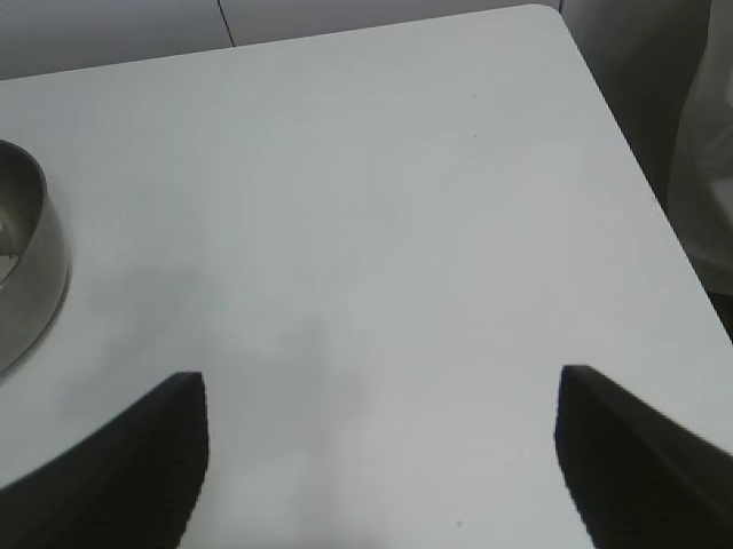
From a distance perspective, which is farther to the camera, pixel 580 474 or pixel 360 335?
pixel 360 335

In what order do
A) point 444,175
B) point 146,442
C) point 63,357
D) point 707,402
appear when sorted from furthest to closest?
point 444,175
point 63,357
point 707,402
point 146,442

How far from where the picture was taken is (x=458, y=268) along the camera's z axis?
389 mm

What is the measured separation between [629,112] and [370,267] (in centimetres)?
47.5

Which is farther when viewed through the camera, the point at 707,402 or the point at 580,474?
the point at 707,402

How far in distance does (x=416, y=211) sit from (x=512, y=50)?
22.0 cm

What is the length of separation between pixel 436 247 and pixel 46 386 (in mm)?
258

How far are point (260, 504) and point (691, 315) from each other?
0.27 m

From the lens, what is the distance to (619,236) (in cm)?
39.5

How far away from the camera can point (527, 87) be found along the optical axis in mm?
506

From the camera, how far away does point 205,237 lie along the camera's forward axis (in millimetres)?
426

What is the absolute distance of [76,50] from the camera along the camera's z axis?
596 millimetres

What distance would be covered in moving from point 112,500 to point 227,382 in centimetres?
27.2

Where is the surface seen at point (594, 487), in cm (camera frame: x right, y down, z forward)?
(4.0, 4.0, 10.5)

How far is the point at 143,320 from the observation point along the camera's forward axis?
382mm

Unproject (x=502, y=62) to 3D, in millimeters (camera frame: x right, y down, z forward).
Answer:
(119, -181, 535)

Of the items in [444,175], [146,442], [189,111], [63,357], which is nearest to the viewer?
[146,442]

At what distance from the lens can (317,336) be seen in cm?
36.3

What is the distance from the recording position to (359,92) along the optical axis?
0.52 metres

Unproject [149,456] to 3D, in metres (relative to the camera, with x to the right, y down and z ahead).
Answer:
(-0.035, 0.031, 0.095)

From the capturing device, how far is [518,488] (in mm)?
295

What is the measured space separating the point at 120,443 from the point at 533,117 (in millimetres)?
450

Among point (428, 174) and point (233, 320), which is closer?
point (233, 320)
